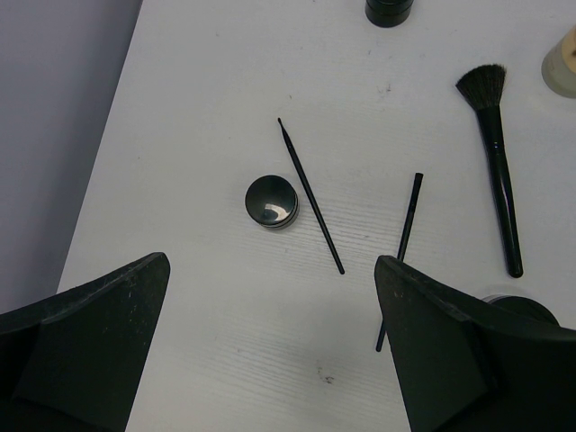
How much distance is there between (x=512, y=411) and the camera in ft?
0.21

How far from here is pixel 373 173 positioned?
32.7cm

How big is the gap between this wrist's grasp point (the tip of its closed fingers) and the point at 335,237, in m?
0.18

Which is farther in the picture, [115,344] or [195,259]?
[195,259]

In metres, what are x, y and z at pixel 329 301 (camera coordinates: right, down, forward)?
(0.041, 0.071, 0.316)

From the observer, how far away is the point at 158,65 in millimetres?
381

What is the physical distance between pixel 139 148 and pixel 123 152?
19 millimetres

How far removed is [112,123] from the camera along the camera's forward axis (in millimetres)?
379

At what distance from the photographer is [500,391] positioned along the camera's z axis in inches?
2.52

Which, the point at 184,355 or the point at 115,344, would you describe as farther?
the point at 184,355

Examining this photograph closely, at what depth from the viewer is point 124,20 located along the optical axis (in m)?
0.41

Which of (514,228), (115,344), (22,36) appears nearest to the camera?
(115,344)

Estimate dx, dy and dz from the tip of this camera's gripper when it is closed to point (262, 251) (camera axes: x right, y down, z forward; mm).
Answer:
(-15, 11, 182)

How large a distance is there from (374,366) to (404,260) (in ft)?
0.31

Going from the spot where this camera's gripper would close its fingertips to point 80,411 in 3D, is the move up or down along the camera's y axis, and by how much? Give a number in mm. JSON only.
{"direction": "down", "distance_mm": 31}

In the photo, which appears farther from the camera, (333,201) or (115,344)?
(333,201)

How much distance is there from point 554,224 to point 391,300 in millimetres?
258

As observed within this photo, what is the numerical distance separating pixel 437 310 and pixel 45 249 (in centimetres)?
41.7

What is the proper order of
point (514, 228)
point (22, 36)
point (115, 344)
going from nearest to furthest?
point (115, 344) → point (514, 228) → point (22, 36)

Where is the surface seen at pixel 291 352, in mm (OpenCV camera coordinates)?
(6, 117, 314)

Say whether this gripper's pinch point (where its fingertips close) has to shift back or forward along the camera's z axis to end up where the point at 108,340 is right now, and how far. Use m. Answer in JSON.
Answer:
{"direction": "back", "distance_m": 0.049}

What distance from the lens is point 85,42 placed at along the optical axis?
37.6 cm

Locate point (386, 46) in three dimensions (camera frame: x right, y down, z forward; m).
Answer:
(0.101, -0.173, 0.344)

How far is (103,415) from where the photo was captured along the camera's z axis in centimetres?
9.9

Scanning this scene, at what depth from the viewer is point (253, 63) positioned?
36.3 cm

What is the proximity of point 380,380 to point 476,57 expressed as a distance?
31.0 cm
